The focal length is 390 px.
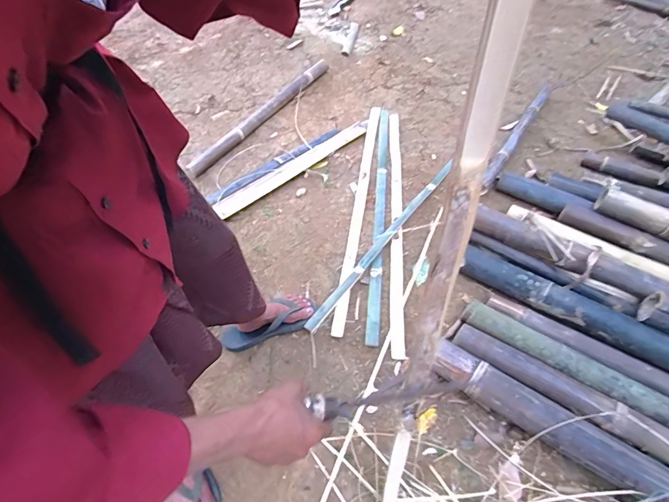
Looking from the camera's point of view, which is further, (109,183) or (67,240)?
(109,183)

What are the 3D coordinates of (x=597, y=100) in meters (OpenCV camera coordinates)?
(1.172, -0.674, 1.705)

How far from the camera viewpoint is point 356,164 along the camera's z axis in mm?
1467

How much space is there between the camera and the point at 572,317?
1023 millimetres

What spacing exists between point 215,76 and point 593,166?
1.674m

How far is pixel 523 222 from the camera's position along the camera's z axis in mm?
1139

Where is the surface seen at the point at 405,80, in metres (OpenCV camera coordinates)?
(0.337, -0.812, 1.839)

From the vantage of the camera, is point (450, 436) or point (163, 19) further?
point (450, 436)

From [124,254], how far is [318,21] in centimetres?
211.8

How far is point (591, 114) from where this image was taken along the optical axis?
1.660m

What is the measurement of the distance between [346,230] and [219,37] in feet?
4.473

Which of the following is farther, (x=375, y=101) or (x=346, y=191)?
(x=375, y=101)

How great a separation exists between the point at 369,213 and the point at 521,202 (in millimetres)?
522

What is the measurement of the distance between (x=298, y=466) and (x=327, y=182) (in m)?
0.921

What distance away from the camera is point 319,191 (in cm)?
142.6

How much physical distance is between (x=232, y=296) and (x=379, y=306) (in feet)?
1.512

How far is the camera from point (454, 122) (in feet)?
5.298

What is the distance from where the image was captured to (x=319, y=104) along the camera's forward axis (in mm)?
1714

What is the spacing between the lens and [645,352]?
3.124 ft

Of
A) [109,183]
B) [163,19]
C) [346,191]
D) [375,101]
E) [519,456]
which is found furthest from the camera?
[375,101]

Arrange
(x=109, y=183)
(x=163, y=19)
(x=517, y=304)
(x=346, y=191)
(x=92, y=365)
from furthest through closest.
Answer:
(x=346, y=191) → (x=517, y=304) → (x=92, y=365) → (x=109, y=183) → (x=163, y=19)

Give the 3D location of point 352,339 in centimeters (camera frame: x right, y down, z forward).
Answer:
(5.1, 24.5, 109.0)

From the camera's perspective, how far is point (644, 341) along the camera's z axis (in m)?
0.946
